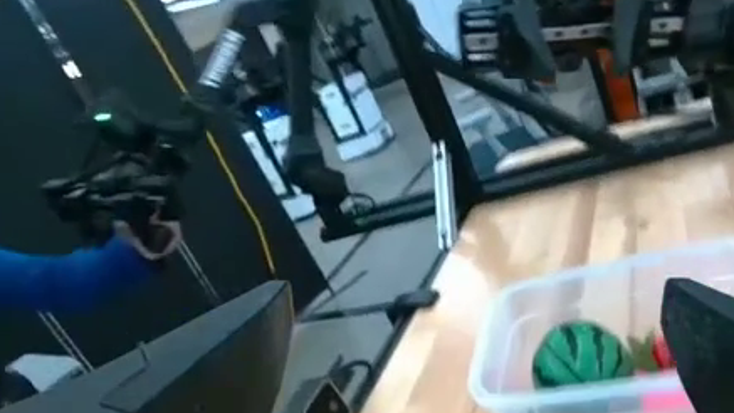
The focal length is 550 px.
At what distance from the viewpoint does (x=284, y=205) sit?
9.995 feet

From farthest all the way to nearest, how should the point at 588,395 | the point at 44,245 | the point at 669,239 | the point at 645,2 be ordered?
the point at 44,245
the point at 669,239
the point at 645,2
the point at 588,395

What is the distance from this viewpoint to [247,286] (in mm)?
2602

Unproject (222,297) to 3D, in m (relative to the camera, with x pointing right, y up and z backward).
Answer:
(-0.637, -0.410, -2.512)

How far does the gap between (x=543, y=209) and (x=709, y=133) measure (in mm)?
216

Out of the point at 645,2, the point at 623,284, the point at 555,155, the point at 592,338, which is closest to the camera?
the point at 592,338

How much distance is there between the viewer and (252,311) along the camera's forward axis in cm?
9.1

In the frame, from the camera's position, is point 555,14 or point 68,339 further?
point 68,339

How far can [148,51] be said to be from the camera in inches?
95.36

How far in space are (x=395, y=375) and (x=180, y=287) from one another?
6.758 ft

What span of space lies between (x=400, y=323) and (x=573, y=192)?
0.286m

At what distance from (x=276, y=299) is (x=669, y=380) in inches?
9.04

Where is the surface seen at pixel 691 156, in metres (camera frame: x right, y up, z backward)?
(0.389, 0.060, -0.615)

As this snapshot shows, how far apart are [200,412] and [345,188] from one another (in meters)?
0.816

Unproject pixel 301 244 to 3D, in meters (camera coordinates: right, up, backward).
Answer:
(-0.326, -0.194, -2.840)

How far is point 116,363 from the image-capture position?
0.074 metres

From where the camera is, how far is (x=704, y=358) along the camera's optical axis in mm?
87

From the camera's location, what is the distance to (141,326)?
2.264 m

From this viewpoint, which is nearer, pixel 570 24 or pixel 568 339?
pixel 568 339

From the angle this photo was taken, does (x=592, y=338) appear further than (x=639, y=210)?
No

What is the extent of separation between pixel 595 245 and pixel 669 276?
0.678 feet

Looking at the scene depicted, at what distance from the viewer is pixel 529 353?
1.287ft

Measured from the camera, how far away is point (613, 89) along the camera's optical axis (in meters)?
2.374
